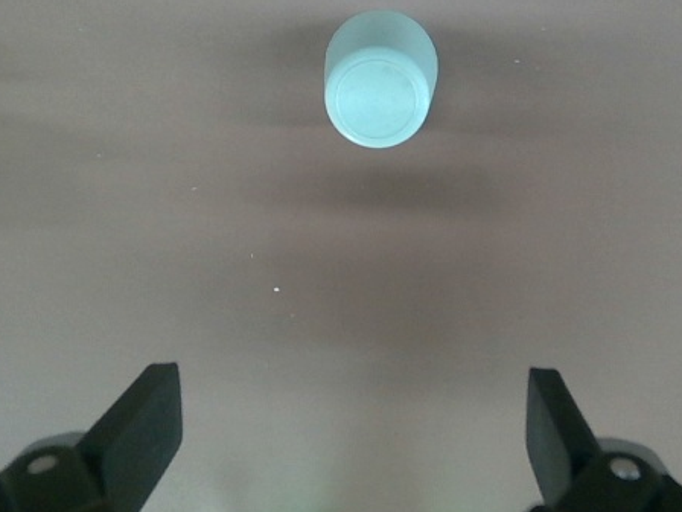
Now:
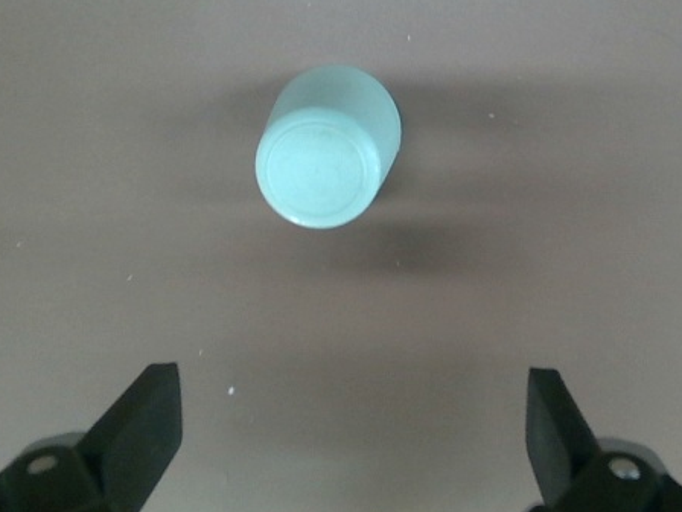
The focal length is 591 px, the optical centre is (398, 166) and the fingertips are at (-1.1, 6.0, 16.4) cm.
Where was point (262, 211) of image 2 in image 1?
[314, 134]
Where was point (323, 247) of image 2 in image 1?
[362, 171]
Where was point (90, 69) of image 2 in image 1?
[169, 4]
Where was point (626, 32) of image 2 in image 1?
out of view
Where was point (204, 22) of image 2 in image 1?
out of view
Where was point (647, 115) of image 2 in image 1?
[650, 68]
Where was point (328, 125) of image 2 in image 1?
[389, 62]
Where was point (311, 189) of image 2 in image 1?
[371, 115]
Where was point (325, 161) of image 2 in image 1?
[384, 92]
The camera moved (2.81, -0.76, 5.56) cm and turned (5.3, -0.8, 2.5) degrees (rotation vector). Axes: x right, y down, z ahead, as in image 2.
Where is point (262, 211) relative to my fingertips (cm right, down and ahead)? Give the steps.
Same point in image 1: (314, 134)
Lens distortion: small
Corrected for the turn = (314, 134) rotated by (-5.3, 0.8, -2.5) degrees = (322, 192)
Shift in x = 322 - 262 = 60 px
Pixels from centre = 322 - 398 = -76 px
Depth = (focal length * move right - pixels from centre * move ahead) / shift = (591 * 2.81 - (-76) * 5.56) / 60 = (1660.71 - (-422.56)) / 60 = 2083.27 / 60 = 34.7 cm
Right of the camera = (x - centre x) * depth / focal length = (262 - 398) * 34.7 / 591 = -8.0 cm
Down from the camera = (y - centre y) * depth / focal length = (211 - 166) * 34.7 / 591 = 2.6 cm
From the fingertips = (right, down, depth) - fingertips = (-8.0, 2.6, 34.7) - (-1.1, 6.0, 16.4) = (-6.9, -3.4, 18.3) cm
Would the fingertips close on that exact spot? no
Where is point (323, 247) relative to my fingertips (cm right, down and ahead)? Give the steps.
Same point in image 1: (362, 171)
Lens distortion: small
Corrected for the turn = (362, 171) rotated by (-5.3, 0.8, -2.5) degrees = (372, 227)
Shift in x = 372 - 323 = 49 px
Pixels from centre = 372 - 398 = -26 px
Depth = (focal length * move right - pixels from centre * move ahead) / shift = (591 * 2.81 - (-26) * 5.56) / 49 = (1660.71 - (-144.56)) / 49 = 1805.27 / 49 = 36.8 cm
Right of the camera = (x - centre x) * depth / focal length = (323 - 398) * 36.8 / 591 = -4.7 cm
Down from the camera = (y - centre y) * depth / focal length = (247 - 166) * 36.8 / 591 = 5.0 cm
From the fingertips = (right, down, depth) - fingertips = (-4.7, 5.0, 36.8) - (-1.1, 6.0, 16.4) = (-3.6, -1.0, 20.4) cm
Would the fingertips close on that exact spot? no
